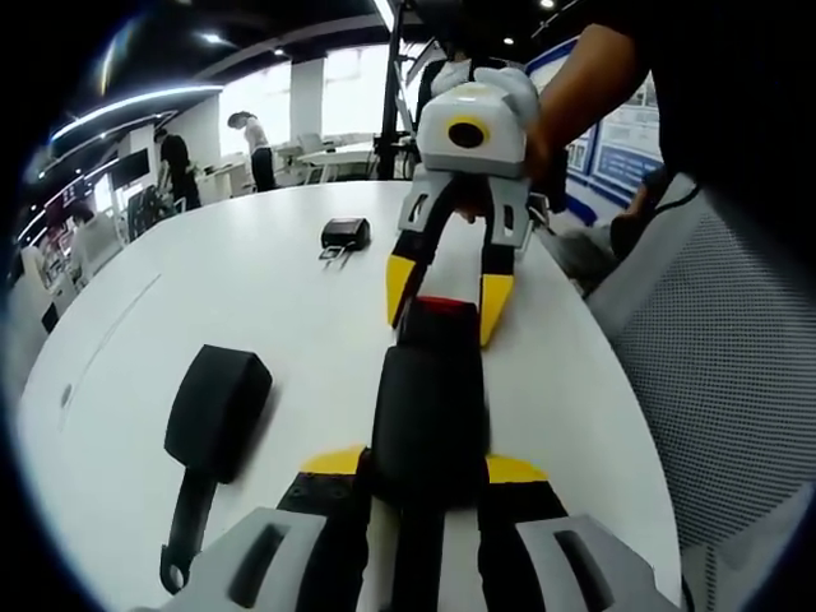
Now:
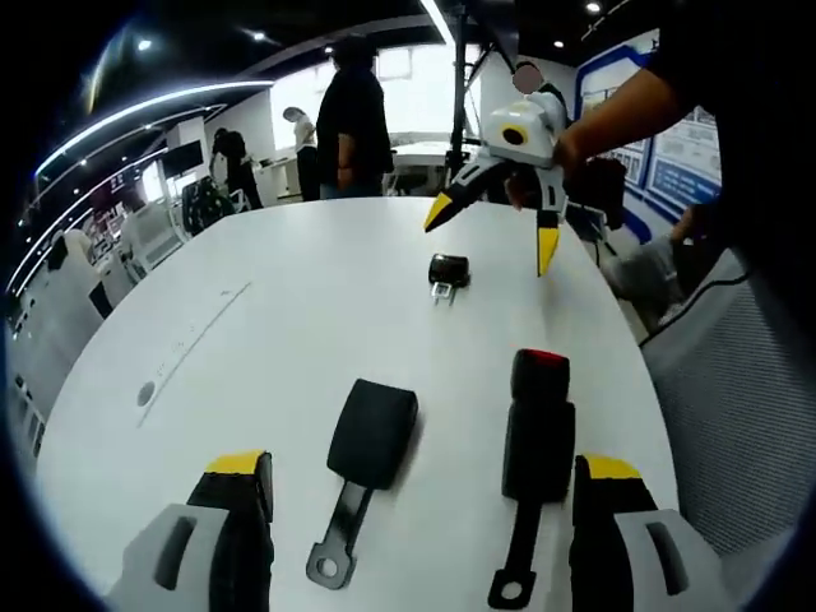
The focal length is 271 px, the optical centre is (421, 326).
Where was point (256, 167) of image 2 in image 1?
[200, 175]
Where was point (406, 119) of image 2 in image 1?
[350, 120]
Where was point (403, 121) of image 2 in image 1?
[347, 122]
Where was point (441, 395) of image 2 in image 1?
[308, 365]
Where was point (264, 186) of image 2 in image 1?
[207, 195]
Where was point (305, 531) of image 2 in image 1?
[160, 528]
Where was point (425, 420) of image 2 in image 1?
[283, 395]
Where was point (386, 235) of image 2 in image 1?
[296, 215]
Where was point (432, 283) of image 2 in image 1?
[325, 248]
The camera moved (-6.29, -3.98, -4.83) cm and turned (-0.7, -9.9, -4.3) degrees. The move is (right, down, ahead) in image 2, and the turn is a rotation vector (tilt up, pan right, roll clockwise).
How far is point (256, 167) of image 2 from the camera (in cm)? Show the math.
Match in image 1: (200, 175)
Lens distortion: too large to triangulate
Estimated depth ≈ 277.7 cm
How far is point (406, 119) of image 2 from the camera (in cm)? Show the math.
Match in image 1: (350, 120)
Lens distortion: too large to triangulate
Estimated depth ≈ 325.8 cm
